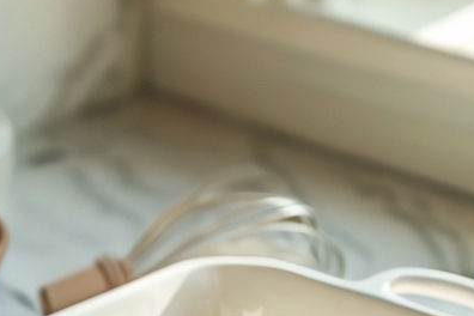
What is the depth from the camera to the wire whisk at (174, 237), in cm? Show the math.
Opposite edges: (39, 298), (341, 254)
Physical size across the view ≈ 16.5 cm
Size in the image = sqrt((341 - 39)^2 + (298 - 254)^2) = 305 px
Focal length ≈ 1710 px
Distance = focal length * physical size / size in the image = 1710 * 16.5 / 305 = 92.5 cm
